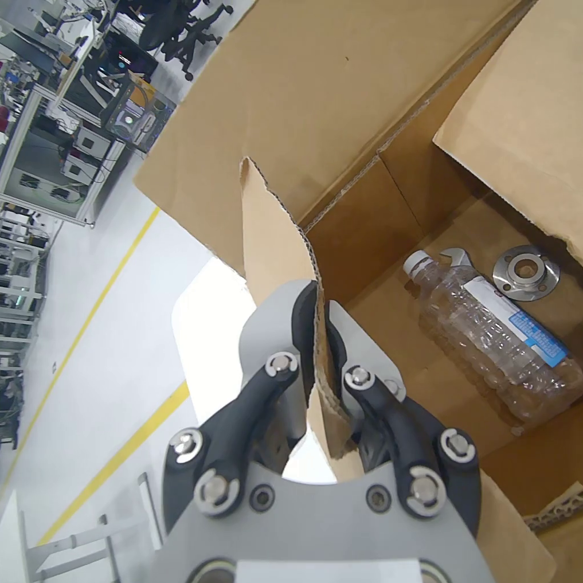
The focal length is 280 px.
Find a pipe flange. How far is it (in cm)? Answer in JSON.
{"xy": [523, 274], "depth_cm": 26.6}
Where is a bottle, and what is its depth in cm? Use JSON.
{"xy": [520, 360], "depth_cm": 22.7}
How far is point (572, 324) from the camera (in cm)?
24.1
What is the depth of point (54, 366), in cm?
294.1
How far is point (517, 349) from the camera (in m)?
0.23
